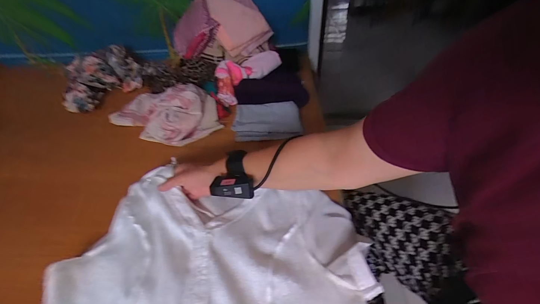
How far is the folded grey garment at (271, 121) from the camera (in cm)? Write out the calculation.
Edge pixels: (232, 126), (301, 121)
True span ≈ 18.9 cm
Apparent span = √((301 - 232)² + (126 - 121)²) = 69 px
Focal length ≈ 250 px
Distance = focal length × true span / apparent span = 250 × 18.9 / 69 = 68.5 cm
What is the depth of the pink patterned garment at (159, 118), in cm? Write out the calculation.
Edge pixels: (111, 123), (213, 98)
True span ≈ 29.5 cm
Apparent span = √((213 - 111)² + (123 - 98)²) = 105 px
Distance = focal length × true span / apparent span = 250 × 29.5 / 105 = 70.2 cm
